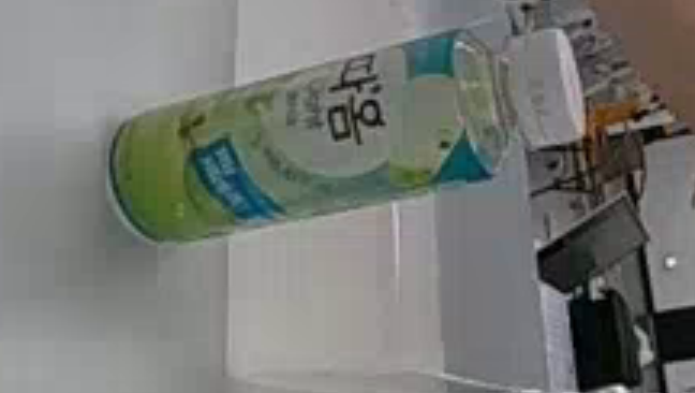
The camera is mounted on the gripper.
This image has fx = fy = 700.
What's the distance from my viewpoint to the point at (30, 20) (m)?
0.278
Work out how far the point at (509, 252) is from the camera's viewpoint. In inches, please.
21.2
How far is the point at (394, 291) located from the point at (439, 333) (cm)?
27.0
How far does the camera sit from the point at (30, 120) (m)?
0.269
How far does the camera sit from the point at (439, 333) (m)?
0.547
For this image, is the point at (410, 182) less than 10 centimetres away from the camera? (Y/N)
N.
